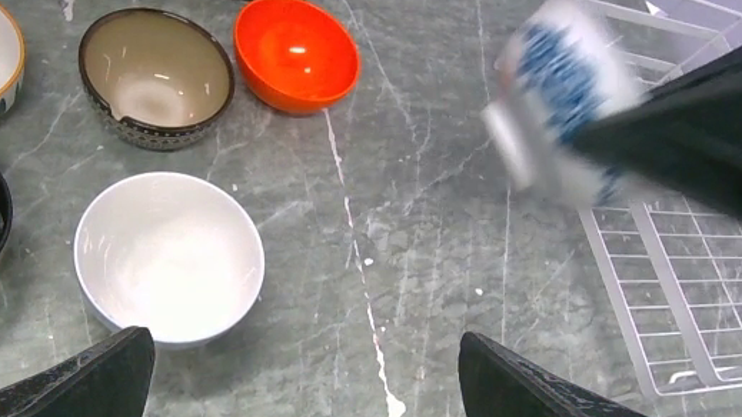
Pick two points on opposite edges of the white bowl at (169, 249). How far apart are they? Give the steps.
Actual size ≈ 11.7 cm
Edge pixels: (79, 227), (260, 291)
Size in pixels = sqrt((260 - 79)^2 + (291 - 227)^2) = 192 px
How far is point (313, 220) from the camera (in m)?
0.48
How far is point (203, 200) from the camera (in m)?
0.38
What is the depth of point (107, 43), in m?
0.42
